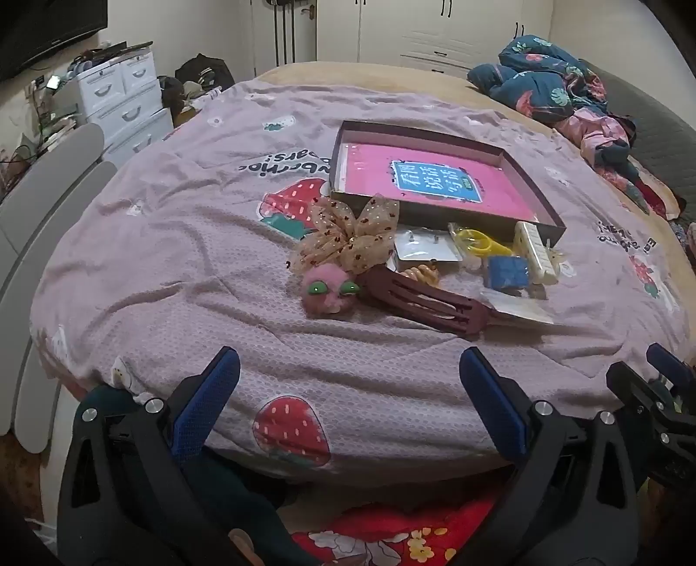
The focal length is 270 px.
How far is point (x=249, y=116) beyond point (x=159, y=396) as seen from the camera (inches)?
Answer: Something like 12.1 in.
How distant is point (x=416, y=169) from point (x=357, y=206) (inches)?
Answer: Close to 6.3 in.
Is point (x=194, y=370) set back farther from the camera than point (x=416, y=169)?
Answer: No
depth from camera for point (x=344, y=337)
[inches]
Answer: It's roughly 7.7 in from the lens.
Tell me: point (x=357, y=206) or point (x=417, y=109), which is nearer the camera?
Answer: Going with point (x=357, y=206).
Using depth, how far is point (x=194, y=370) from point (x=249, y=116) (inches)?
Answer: My estimate is 20.0 in.
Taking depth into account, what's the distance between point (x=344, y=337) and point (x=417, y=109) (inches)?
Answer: They're about 23.2 in apart.
